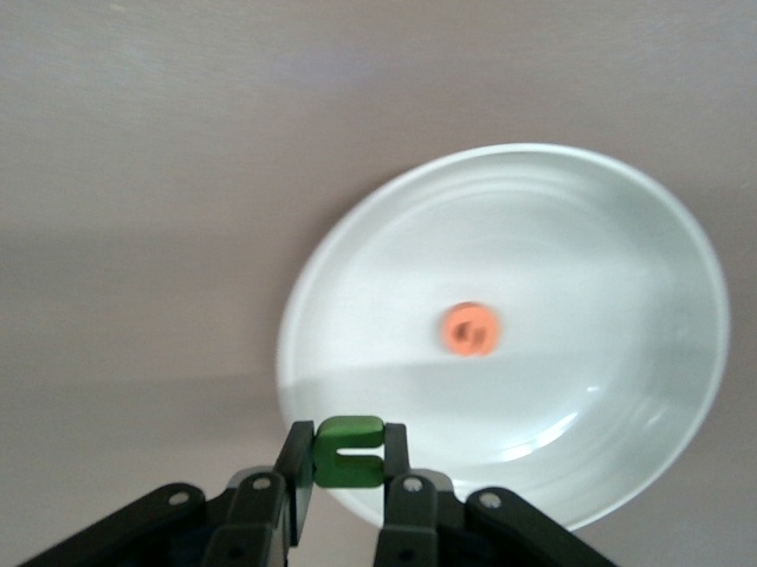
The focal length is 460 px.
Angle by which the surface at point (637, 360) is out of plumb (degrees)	72
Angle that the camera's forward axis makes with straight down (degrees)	17
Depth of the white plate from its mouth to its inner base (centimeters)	2
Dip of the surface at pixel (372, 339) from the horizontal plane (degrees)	6
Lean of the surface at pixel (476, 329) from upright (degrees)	88
